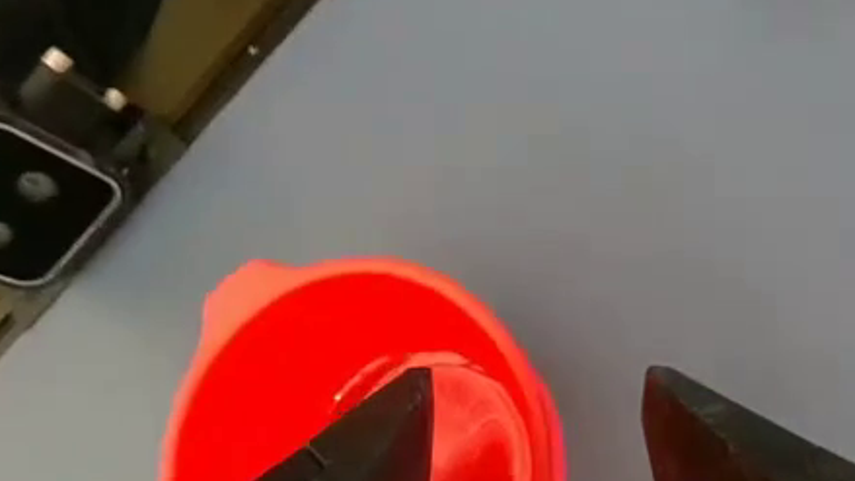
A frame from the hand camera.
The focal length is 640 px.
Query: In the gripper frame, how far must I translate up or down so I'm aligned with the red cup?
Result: 0.1 centimeters up
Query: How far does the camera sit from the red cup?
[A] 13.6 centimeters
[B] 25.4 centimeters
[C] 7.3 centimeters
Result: A
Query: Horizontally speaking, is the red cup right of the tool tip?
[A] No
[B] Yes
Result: A
